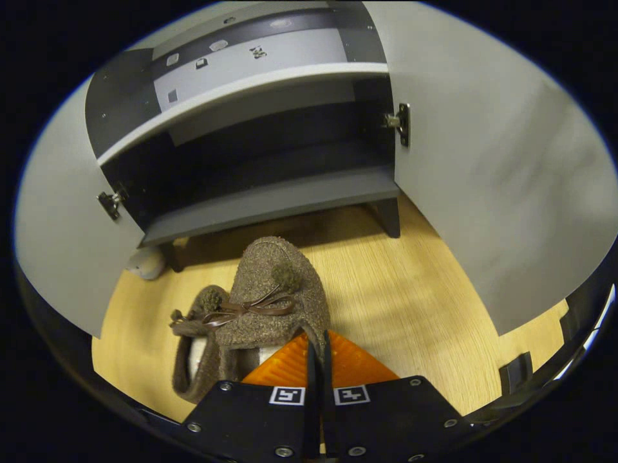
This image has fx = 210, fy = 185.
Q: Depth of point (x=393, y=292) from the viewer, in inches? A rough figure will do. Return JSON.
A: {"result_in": 11}
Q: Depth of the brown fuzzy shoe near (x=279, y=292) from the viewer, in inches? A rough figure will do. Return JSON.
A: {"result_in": 6}
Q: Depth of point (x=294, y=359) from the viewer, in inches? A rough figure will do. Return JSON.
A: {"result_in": 4}
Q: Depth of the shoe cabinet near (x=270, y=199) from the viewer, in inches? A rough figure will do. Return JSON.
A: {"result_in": 12}
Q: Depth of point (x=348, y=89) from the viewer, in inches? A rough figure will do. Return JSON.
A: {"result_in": 17}
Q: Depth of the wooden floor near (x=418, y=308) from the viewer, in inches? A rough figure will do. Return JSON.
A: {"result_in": 10}
